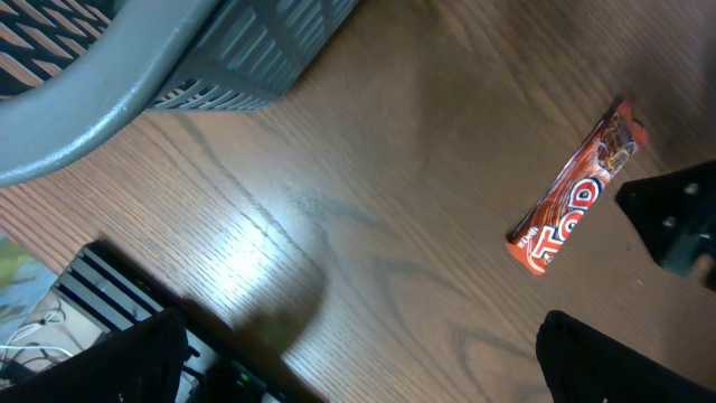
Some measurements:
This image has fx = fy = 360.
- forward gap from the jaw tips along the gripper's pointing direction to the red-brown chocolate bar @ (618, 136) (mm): 269
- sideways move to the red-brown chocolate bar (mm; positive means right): 247
